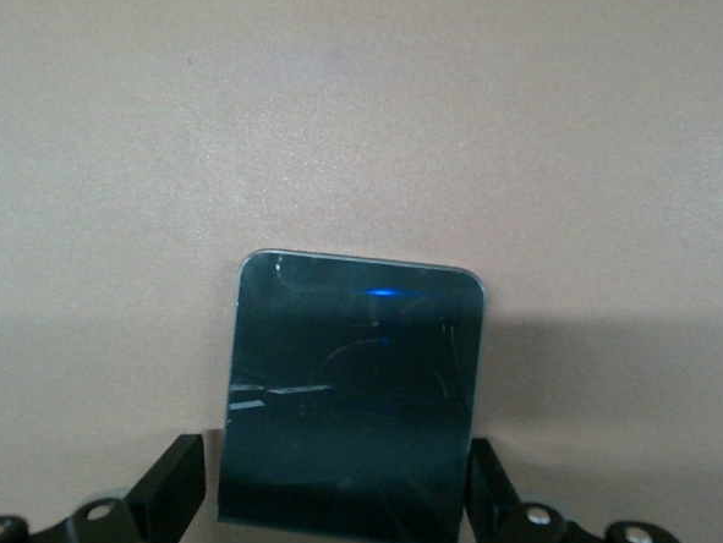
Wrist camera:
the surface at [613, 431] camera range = 14.5 cm
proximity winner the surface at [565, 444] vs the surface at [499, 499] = the surface at [499, 499]
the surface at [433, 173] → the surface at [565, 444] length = 9.5 cm
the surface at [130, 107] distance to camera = 15.9 cm
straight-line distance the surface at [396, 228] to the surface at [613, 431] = 9.3 cm
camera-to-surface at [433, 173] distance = 15.1 cm
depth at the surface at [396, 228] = 15.1 cm
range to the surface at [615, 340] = 14.6 cm
